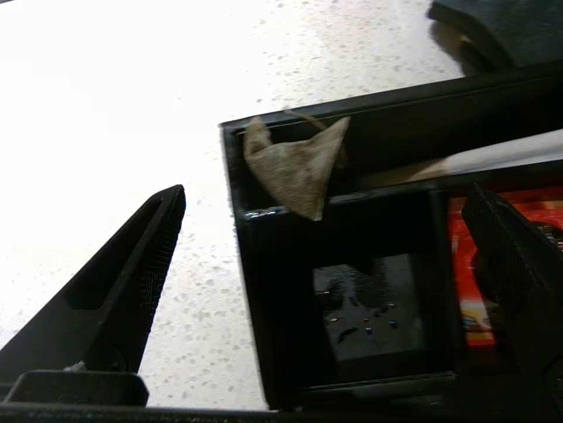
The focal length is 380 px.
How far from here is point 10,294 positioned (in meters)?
0.259

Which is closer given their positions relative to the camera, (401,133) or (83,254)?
(401,133)

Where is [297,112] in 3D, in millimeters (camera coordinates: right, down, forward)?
(6, -39, 148)

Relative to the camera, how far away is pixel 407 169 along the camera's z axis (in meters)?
0.182

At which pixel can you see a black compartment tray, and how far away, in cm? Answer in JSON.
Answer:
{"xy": [248, 265], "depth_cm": 15.5}

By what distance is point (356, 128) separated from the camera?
155 mm

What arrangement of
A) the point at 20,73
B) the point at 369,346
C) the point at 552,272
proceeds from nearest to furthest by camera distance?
1. the point at 552,272
2. the point at 369,346
3. the point at 20,73

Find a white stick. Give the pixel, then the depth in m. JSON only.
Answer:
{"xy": [552, 144], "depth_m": 0.143}

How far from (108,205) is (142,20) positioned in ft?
0.463

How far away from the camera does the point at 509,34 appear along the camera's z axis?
0.665ft

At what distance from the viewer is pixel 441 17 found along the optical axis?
0.739 feet

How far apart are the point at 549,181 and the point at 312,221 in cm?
9.9

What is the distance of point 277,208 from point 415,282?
0.099m

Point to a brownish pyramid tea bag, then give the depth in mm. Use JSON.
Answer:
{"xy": [295, 168], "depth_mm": 139}

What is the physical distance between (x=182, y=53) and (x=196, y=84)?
29mm

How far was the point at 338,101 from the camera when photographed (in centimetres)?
14.8

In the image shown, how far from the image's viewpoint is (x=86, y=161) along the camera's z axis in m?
0.269

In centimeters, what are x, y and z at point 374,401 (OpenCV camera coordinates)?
(3.7, 7.5, 14.8)

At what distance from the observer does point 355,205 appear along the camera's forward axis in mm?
152

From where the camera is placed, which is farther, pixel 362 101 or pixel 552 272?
pixel 362 101
